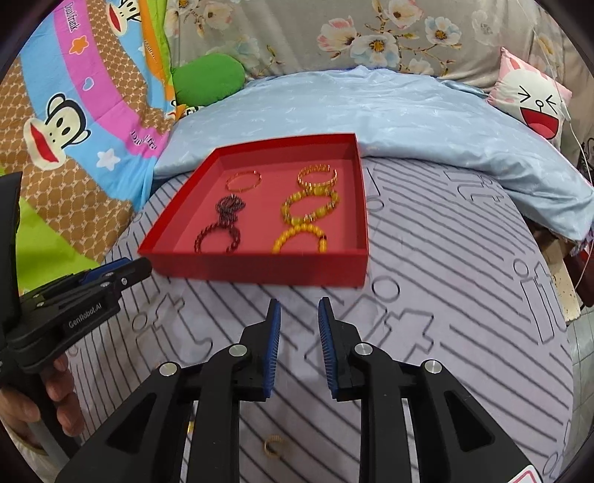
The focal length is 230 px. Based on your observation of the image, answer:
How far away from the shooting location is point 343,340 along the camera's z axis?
8.7 cm

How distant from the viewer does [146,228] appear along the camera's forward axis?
0.32 metres

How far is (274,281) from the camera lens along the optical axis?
0.679 ft

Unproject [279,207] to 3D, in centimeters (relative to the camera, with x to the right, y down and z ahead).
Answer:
(-2.4, -5.5, 29.2)

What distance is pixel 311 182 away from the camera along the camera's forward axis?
31.6cm

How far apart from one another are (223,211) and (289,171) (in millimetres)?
124

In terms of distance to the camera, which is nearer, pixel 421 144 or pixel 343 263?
pixel 343 263

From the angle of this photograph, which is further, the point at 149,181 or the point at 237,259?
the point at 149,181

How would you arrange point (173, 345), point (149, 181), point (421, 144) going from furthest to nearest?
point (149, 181) → point (421, 144) → point (173, 345)

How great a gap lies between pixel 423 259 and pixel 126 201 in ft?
1.67

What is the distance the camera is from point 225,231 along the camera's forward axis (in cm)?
27.7

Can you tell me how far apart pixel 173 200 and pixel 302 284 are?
0.672ft

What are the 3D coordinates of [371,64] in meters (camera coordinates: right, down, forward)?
(0.327, -0.834, 0.745)

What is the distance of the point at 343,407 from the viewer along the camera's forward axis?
13.6cm

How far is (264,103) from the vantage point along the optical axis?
56.9 cm

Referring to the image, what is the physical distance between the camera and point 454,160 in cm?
29.4

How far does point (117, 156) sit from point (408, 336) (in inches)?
24.72

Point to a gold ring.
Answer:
(274, 445)
